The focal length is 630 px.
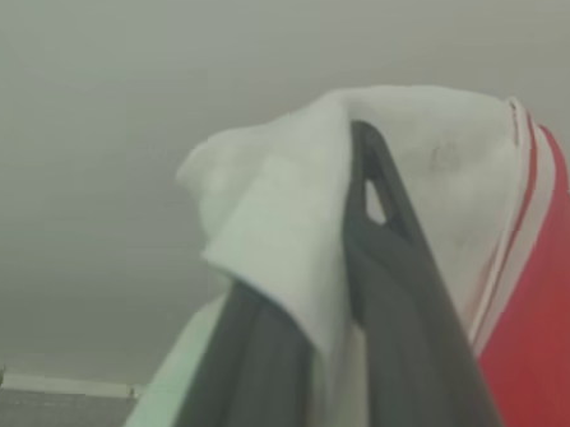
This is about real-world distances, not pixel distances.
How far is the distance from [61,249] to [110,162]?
2.98 inches

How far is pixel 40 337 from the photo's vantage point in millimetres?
463

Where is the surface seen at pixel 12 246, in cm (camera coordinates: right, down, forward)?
(-16.6, 1.8, 41.4)

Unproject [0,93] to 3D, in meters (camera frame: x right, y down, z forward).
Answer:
(-0.151, -0.065, 0.347)

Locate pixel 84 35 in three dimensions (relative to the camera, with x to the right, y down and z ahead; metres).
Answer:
(-0.102, -0.091, 0.321)

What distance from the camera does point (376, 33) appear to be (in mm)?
309

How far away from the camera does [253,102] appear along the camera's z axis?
33.8 cm

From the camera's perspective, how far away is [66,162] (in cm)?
37.1

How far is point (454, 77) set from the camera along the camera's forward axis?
32.1 centimetres

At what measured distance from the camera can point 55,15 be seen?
316 mm

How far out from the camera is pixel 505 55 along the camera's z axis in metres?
0.311

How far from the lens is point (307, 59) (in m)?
0.321

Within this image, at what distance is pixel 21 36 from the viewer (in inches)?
12.77
